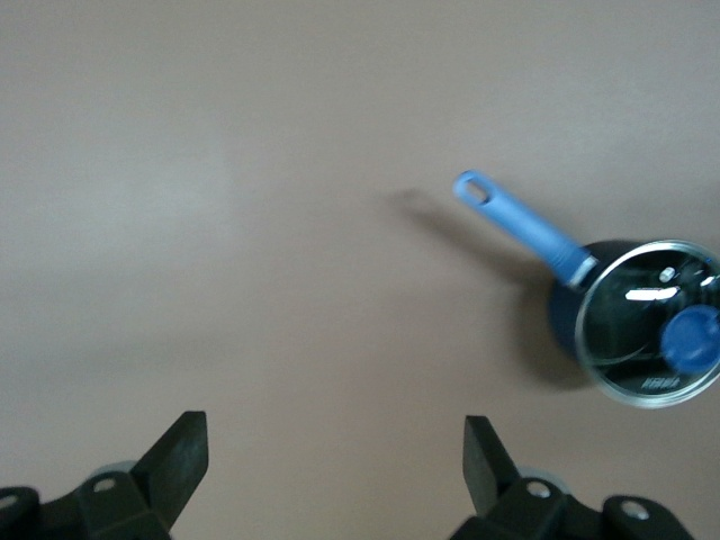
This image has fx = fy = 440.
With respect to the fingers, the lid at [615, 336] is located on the right.
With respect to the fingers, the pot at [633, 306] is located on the right.
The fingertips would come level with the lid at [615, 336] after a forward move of 31.2 cm.
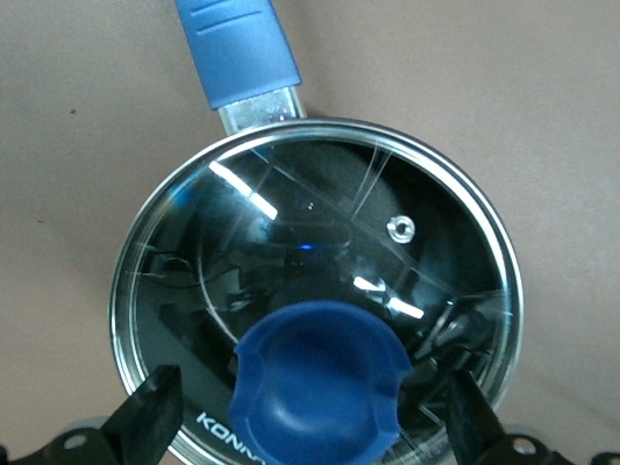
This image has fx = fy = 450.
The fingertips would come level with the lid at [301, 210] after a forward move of 3.1 cm.
